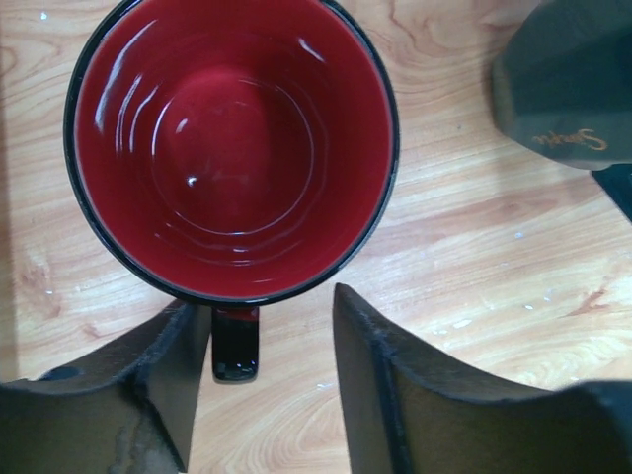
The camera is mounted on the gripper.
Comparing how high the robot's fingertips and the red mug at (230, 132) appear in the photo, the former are lower.
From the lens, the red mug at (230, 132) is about 6 in away.
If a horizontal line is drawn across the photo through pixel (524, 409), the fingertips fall above it.
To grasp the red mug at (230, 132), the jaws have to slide left.
